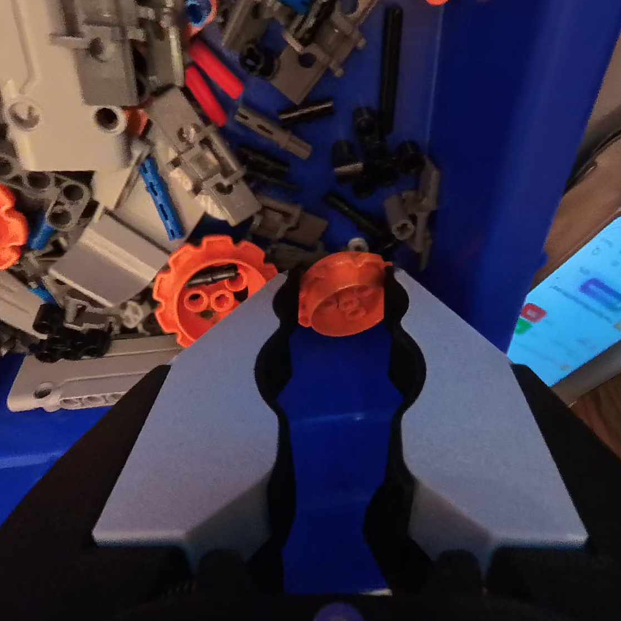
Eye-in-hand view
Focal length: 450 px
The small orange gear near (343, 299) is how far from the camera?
14.2 centimeters
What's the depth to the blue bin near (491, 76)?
9.8 centimeters
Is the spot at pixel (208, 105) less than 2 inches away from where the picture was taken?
nope
